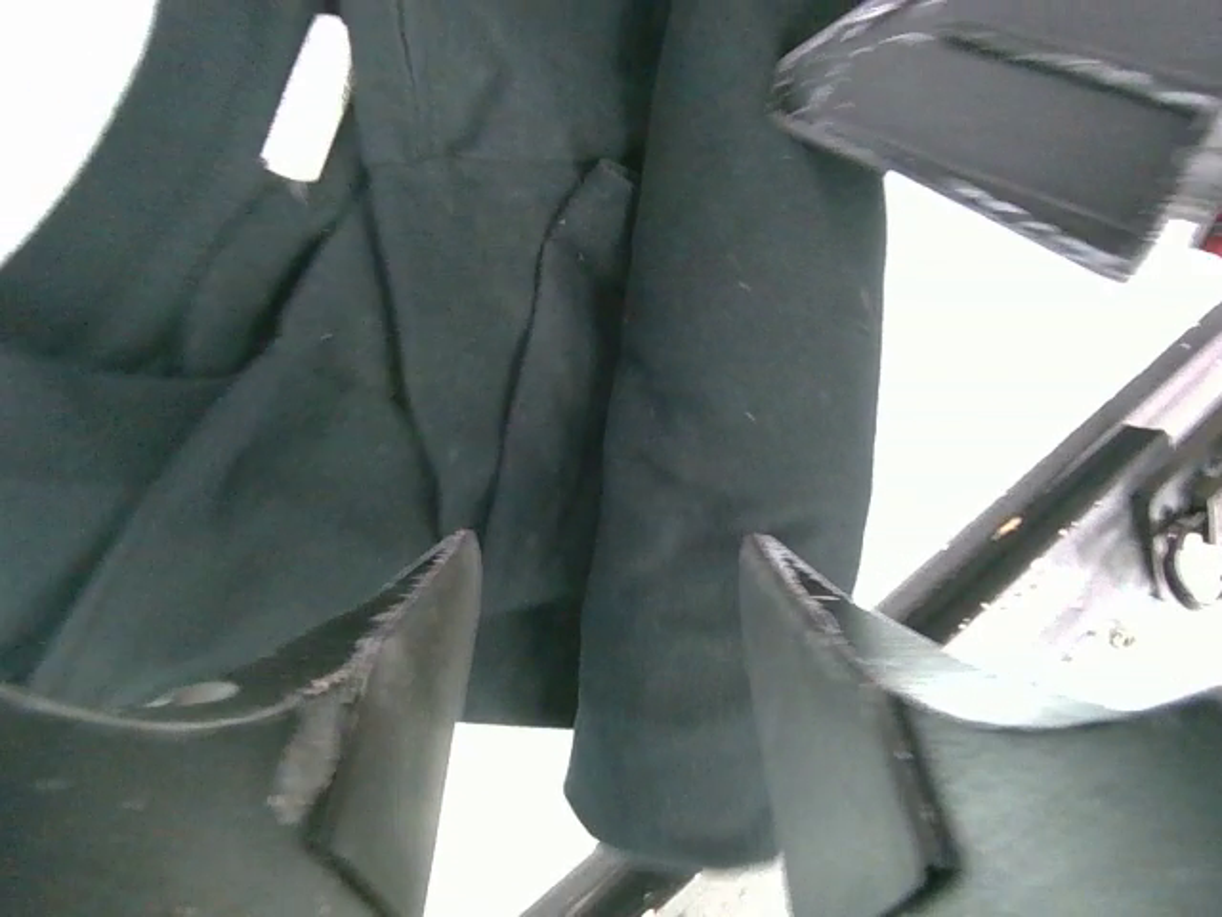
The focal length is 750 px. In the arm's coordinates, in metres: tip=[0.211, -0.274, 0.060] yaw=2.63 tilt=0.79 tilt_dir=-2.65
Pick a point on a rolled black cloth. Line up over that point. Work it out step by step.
Rolled black cloth: at (726, 344)
Going straight down, the gripper lands at: (536, 505)
Gap right in the picture: about 0.034 m
Gap up in the picture: about 0.039 m
Picture right, in the arm's axes = (cos(yaw), sin(yaw)) = (cos(2.63), sin(2.63)) = (-0.872, 0.490)
Picture up, in the arm's axes = (-sin(yaw), cos(yaw)) = (-0.490, -0.872)
Move = gap right * picture right + gap up * picture up = 0.034 * (-0.872, 0.490) + 0.039 * (-0.490, -0.872) = (-0.049, -0.017) m
Target = tip + move = (0.211, -0.274) + (-0.049, -0.017) = (0.162, -0.291) m
Length of the move = sqrt((-0.049)^2 + (-0.017)^2) = 0.052 m
Lined up before moving (within 0.02 m)? 0.052 >= 0.02, so no
